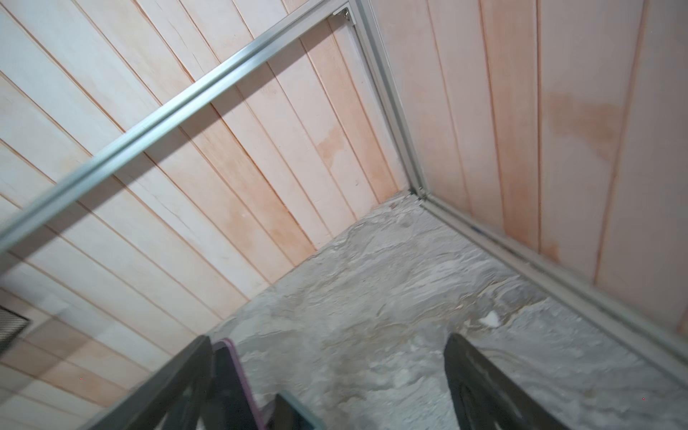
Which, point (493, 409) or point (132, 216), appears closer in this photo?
point (493, 409)

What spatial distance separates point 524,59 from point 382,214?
34.2cm

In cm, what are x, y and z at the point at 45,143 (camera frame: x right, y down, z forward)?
(-44.0, -9.9, 37.4)

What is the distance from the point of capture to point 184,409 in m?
0.078

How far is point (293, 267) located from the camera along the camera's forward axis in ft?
1.919

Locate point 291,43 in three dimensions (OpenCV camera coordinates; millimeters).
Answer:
(-61, -270, 413)

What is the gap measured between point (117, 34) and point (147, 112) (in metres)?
0.101

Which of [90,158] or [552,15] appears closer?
[552,15]

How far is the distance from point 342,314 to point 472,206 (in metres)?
0.310

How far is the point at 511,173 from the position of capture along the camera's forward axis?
33.5cm

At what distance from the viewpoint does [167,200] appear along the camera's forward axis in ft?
1.501

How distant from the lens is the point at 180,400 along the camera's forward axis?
74 millimetres

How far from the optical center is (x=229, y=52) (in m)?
0.392

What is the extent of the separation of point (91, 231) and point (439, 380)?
60.7 centimetres

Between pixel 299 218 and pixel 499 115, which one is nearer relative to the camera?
pixel 499 115

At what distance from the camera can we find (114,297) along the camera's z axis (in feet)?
1.629

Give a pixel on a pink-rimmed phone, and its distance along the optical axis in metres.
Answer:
[238,380], 0.278 metres

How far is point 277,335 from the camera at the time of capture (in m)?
0.453
